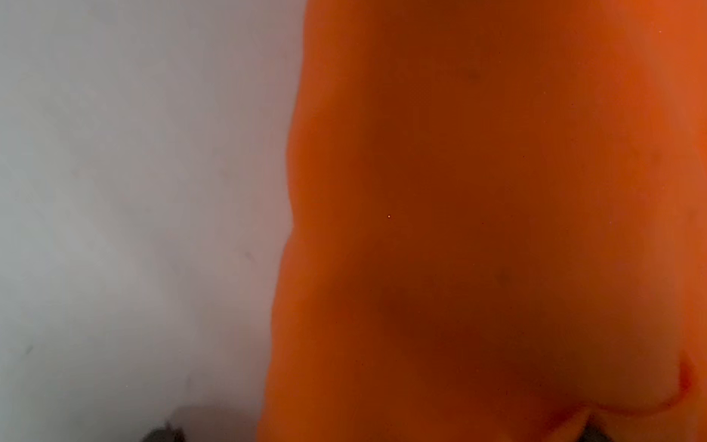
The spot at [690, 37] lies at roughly 11.4cm from the camera.
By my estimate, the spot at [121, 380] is 9.5cm from the camera.
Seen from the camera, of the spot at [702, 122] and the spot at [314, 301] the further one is the spot at [702, 122].
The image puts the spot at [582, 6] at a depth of 9.9cm.
